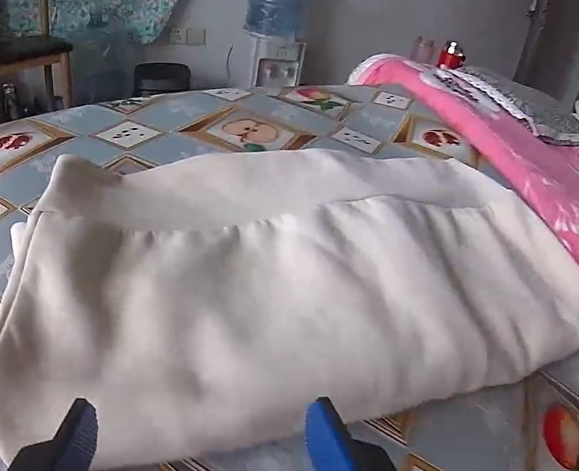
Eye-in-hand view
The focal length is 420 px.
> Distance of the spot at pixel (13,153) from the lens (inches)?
Its depth is about 14.7 inches.
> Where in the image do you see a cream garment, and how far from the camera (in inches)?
(264,292), 9.5 inches
